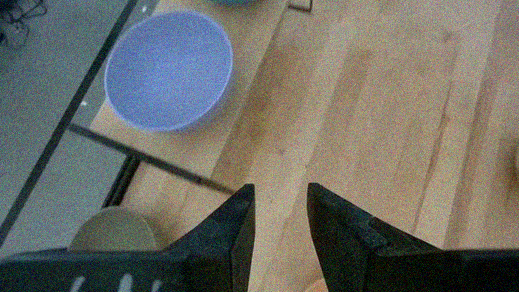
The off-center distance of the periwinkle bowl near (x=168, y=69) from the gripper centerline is 13.1cm to the left.
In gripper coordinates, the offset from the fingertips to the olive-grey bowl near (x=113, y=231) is 26.1cm to the left, 22.6cm down and 26.8cm forward.
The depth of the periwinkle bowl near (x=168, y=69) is 33.9cm.
